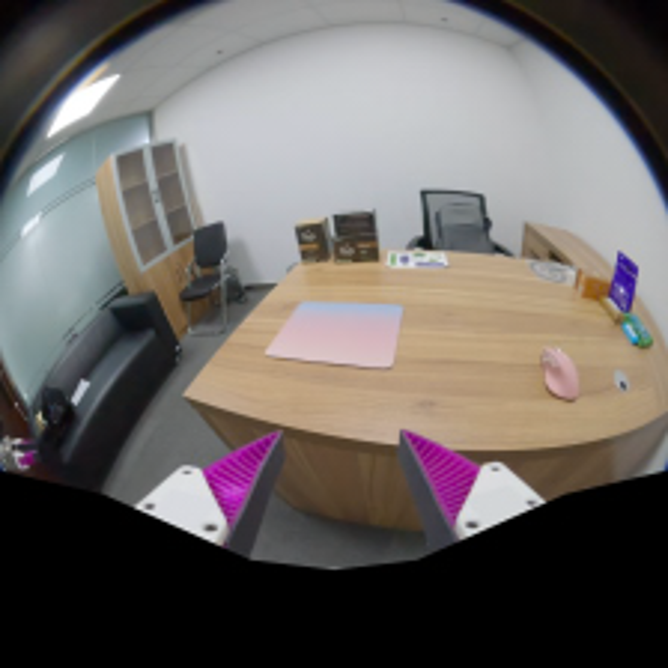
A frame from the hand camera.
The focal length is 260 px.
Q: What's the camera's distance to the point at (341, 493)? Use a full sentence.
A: Along the camera's viewing axis, the point at (341, 493) is 0.54 m out.
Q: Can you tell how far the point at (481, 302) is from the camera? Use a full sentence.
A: The z-distance from the camera to the point at (481, 302) is 0.56 m.
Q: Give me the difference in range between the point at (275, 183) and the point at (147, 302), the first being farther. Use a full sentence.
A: The front-to-back separation from the point at (147, 302) back to the point at (275, 183) is 0.50 m.
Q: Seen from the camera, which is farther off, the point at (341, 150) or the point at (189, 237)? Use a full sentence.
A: In this photo, of the point at (341, 150) and the point at (189, 237), the more distant one is the point at (189, 237).
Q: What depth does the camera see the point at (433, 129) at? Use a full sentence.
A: The point at (433, 129) is at a depth of 1.31 m.
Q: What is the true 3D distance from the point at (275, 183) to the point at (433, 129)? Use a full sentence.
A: The real-world distance between the point at (275, 183) and the point at (433, 129) is approximately 1.35 m.
